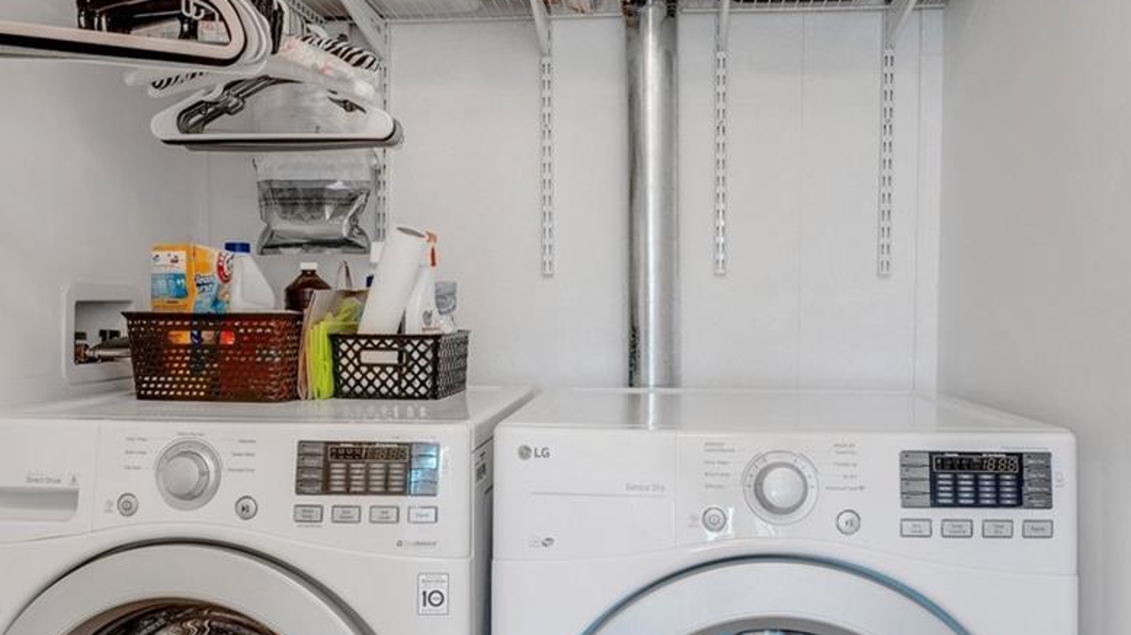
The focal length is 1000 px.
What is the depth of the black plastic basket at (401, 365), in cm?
154.3
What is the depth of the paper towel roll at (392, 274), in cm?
157.3
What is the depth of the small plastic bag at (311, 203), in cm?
190.0
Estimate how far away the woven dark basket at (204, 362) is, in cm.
151.1
